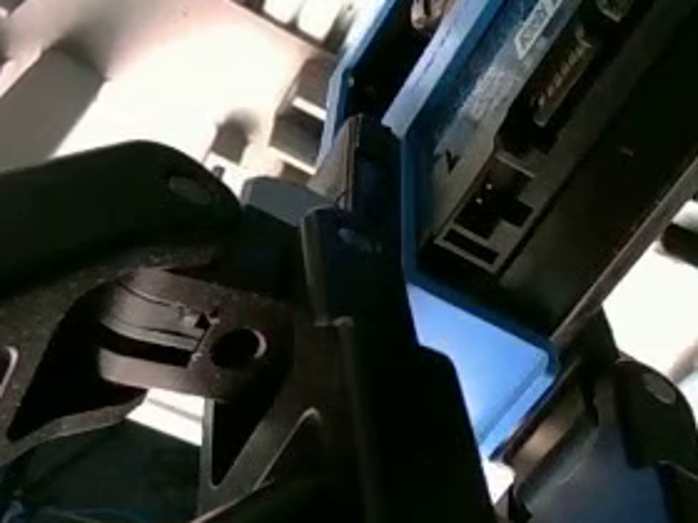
**Estimate the distance from the camera to the point at (x=400, y=118). [centimeters] Answer in JSON.**
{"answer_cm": 15.8}

**In this picture, how far from the camera is the point at (x=158, y=237) (centimeters)? Answer in JSON.**
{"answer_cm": 10.0}

**Depth estimate for the point at (x=375, y=489), please. [centimeters] Answer in JSON.**
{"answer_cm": 7.9}

**Order the point at (x=367, y=145) and the point at (x=185, y=202) by distance to the camera: which is closest? Answer in JSON.**
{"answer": "point at (x=185, y=202)"}

**What's the distance from my viewpoint to the point at (x=547, y=486) (centimeters)? Answer in JSON.**
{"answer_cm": 12.7}

